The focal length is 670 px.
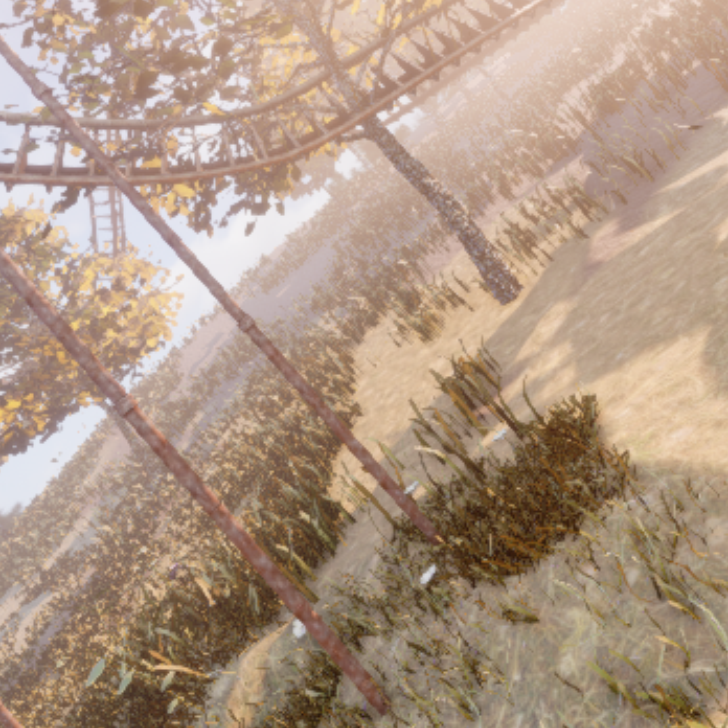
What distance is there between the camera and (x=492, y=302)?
19144mm

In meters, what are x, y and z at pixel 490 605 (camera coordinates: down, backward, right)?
(2.21, -6.84, 1.21)

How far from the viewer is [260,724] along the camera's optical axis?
11.2 m

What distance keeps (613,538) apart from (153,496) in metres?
31.8

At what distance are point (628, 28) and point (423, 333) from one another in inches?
982

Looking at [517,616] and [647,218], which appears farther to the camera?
[647,218]

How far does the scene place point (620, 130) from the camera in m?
21.3

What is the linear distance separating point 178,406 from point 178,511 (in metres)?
17.3

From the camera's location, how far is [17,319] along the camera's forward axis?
31.9m

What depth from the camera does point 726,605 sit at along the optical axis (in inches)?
192

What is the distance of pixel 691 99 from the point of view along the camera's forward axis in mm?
17086

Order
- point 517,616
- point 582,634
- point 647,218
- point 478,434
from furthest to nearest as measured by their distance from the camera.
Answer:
point 647,218
point 478,434
point 517,616
point 582,634

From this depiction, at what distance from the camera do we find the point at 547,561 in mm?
6675

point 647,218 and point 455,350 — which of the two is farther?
point 455,350

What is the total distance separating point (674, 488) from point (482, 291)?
48.8ft

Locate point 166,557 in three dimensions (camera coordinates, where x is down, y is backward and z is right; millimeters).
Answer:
(6800, -26295, -7248)

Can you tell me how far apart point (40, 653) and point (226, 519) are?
25.6 metres

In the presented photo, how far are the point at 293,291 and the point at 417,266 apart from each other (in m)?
21.9

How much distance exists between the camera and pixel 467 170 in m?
35.3

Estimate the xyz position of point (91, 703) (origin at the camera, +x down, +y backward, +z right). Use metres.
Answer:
(7.44, -16.76, -6.16)

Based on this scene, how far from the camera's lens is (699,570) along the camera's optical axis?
17.2 feet

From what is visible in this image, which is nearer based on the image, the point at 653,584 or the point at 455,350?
the point at 653,584

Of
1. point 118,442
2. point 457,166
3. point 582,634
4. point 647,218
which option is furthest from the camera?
point 118,442
